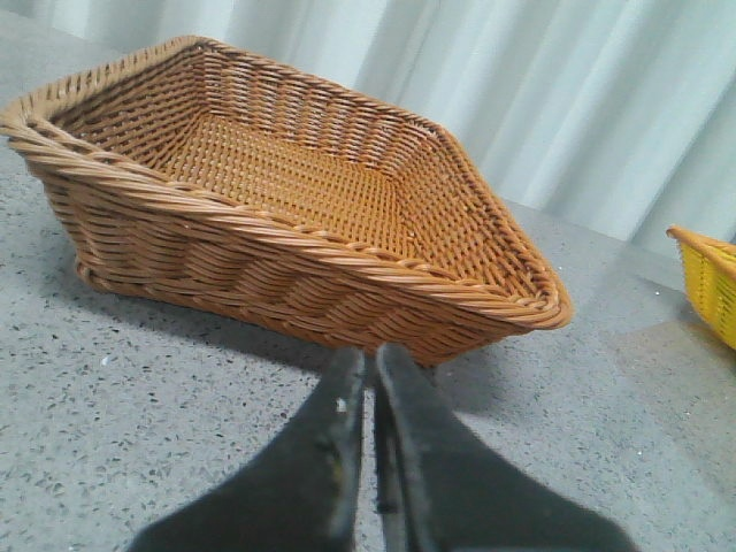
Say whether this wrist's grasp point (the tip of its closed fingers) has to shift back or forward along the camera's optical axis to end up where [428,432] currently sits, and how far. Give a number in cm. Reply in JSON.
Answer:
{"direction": "back", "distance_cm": 3.9}

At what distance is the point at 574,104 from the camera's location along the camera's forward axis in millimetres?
662

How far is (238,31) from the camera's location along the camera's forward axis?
0.61m

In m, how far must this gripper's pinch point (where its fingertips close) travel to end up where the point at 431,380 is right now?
0.17

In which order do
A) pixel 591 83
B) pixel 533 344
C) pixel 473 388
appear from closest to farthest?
1. pixel 473 388
2. pixel 533 344
3. pixel 591 83

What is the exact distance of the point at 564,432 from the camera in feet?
0.93

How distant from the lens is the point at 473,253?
0.33m

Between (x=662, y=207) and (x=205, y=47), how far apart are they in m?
0.60

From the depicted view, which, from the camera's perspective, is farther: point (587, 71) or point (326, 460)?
point (587, 71)

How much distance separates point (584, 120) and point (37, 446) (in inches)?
25.52

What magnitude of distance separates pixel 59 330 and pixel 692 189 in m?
0.77

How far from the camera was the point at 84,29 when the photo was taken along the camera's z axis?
0.59m

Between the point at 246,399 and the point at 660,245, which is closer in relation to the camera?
the point at 246,399

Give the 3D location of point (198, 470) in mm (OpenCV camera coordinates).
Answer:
(-55, 70, 183)

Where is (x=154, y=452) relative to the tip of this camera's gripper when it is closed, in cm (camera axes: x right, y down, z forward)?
(-6.8, 3.1, 6.6)

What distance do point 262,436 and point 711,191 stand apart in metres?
0.75

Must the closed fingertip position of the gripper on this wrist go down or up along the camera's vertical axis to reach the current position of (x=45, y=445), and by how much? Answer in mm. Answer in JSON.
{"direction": "down", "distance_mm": 24}

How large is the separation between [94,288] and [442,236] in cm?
20.8

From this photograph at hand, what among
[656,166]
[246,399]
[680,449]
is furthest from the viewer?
[656,166]

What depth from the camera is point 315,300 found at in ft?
0.79

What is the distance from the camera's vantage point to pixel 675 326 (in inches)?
19.42

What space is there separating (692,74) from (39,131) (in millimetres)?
711

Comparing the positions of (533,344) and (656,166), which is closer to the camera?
(533,344)

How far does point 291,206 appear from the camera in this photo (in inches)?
14.36

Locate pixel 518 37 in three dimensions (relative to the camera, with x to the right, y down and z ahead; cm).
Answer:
(16.8, -24.3, 64.3)

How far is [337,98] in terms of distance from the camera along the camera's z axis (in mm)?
494

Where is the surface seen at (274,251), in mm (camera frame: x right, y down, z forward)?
(-35, -1, 210)
